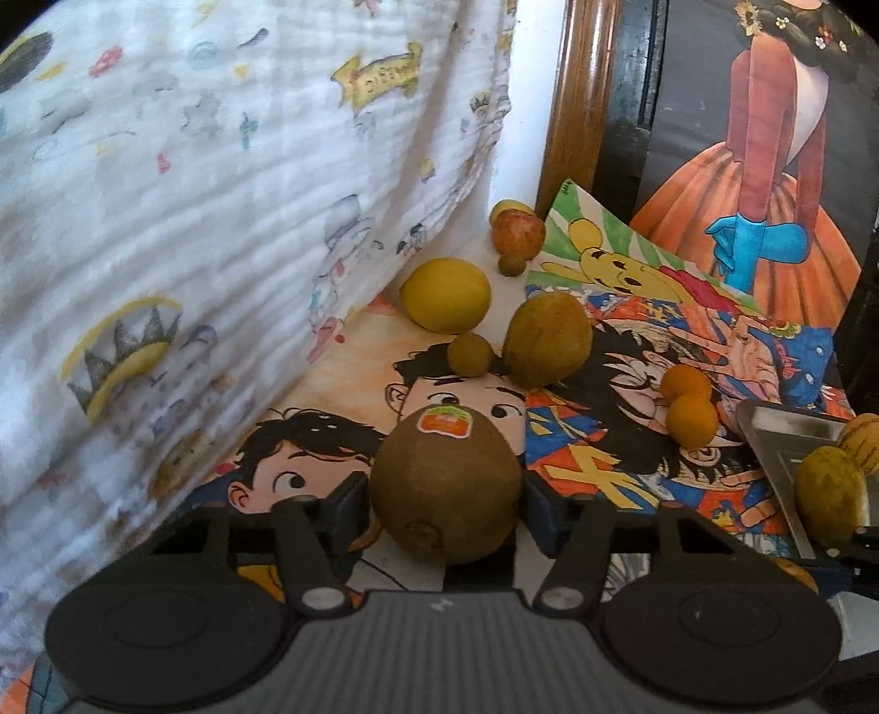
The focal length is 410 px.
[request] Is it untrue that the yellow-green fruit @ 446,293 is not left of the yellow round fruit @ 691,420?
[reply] yes
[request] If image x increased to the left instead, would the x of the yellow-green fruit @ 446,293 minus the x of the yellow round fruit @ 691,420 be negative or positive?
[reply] positive
